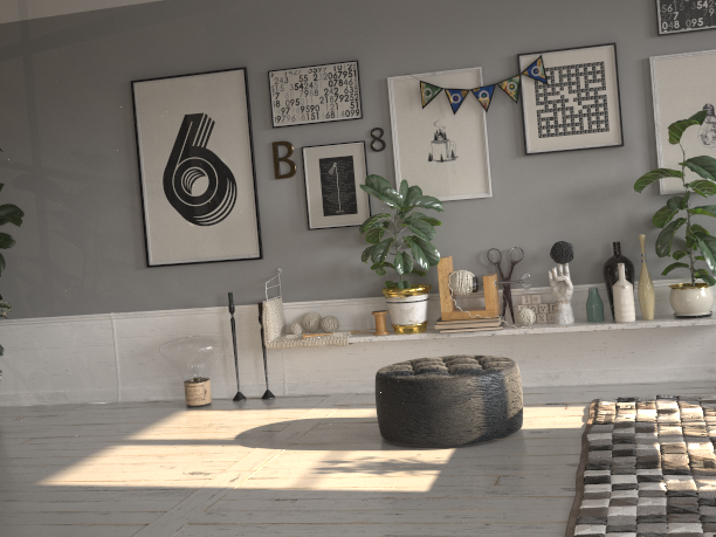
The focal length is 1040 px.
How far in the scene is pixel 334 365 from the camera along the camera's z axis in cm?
661

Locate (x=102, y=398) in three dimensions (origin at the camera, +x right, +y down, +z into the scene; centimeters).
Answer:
(-172, 87, 704)

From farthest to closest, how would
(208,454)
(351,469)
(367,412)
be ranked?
(367,412) → (208,454) → (351,469)

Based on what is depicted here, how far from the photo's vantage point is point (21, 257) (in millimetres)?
7130

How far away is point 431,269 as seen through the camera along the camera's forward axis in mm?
6406

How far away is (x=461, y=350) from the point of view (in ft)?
21.0

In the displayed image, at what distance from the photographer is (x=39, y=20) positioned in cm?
695

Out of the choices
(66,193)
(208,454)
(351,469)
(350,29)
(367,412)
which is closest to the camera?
(351,469)

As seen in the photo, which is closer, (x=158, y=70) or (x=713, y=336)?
(x=713, y=336)

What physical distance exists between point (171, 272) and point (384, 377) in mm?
2291

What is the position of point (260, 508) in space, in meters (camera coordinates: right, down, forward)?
(-0.39, 0.96, 4.21)

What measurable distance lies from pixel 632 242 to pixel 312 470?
2.51 meters

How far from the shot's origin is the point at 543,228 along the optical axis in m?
6.21

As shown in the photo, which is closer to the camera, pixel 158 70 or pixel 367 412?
pixel 367 412

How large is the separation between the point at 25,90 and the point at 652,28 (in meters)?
4.13

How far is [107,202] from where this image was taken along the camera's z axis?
6.93 meters

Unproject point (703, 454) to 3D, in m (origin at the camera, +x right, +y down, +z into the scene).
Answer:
(1.45, 0.78, 4.36)

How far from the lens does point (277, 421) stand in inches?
232

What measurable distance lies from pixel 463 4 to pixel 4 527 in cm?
390

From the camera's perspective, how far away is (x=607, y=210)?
610 centimetres

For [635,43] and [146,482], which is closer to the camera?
[146,482]

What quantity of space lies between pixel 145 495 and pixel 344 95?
2.92 m

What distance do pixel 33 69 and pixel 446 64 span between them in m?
2.84
